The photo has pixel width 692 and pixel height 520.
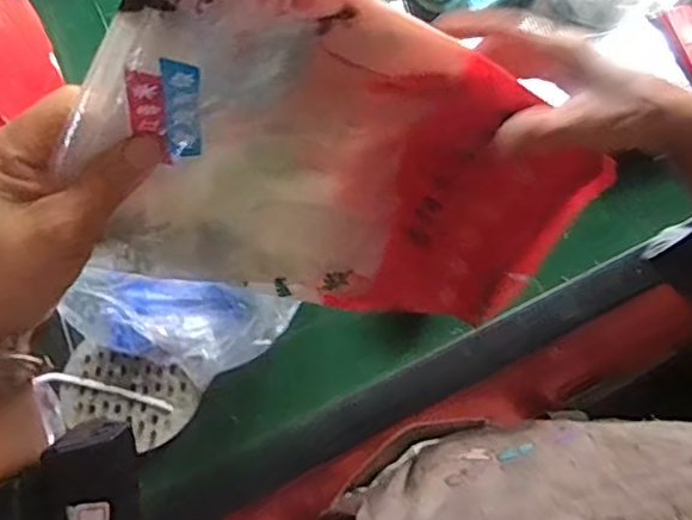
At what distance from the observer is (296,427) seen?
579 millimetres

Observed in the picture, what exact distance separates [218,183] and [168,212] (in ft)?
0.089

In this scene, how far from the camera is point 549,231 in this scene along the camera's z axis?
43.7 cm

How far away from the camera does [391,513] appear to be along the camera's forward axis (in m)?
0.298

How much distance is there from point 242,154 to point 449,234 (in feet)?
0.451

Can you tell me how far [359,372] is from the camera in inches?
22.61

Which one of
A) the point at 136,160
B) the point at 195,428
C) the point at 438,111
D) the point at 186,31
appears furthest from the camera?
the point at 195,428

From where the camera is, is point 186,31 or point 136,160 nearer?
point 186,31

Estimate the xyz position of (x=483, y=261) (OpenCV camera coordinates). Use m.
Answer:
(0.086, 0.001, 0.414)

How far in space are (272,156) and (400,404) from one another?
1.074ft

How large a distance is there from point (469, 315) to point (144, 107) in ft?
0.781

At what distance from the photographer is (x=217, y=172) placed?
31.8 centimetres

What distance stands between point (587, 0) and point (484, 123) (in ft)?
1.325

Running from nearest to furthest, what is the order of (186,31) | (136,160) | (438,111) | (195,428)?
(186,31) → (136,160) → (438,111) → (195,428)

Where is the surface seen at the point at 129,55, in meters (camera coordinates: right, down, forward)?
(-0.085, -0.080, 0.259)

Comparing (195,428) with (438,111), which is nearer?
(438,111)

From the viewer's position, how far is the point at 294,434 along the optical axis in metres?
0.579

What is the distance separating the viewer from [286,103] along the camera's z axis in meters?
0.304

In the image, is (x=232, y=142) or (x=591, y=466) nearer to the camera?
(x=591, y=466)

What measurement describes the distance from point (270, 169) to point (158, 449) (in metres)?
0.326

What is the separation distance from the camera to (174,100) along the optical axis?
28.1 cm

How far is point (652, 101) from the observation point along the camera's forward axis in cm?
34.0

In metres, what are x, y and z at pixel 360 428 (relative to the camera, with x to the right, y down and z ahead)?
(0.014, 0.142, 0.584)
